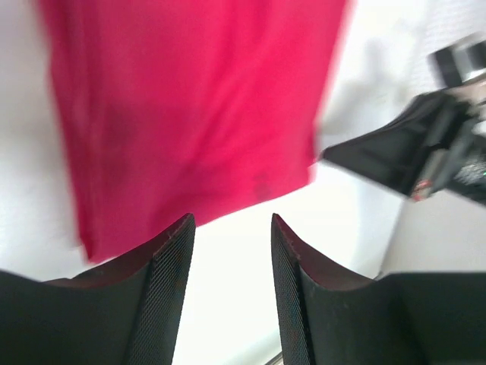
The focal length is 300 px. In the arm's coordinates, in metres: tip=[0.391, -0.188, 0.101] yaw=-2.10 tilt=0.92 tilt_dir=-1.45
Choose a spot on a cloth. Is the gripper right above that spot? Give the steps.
Cloth: at (190, 106)
Where the gripper would land: (145, 177)
Error right in the image ≈ 0.038 m
Error up in the image ≈ 0.044 m
Image right, in the arm's axes = (cos(yaw), sin(yaw)) = (cos(-2.10), sin(-2.10)) = (-0.505, -0.863)
Image up, in the arm's axes = (-sin(yaw), cos(yaw)) = (0.863, -0.505)
Move = error right × image right + error up × image up = 0.038 × (-0.505, -0.863) + 0.044 × (0.863, -0.505) = (0.019, -0.055) m
Target = tip + move = (0.391, -0.188) + (0.019, -0.055) = (0.410, -0.243) m
Distance to move = √(0.019² + (-0.055)²) = 0.058 m
Lined up (within 0.02 m)? 0.058 ≥ 0.02, so no
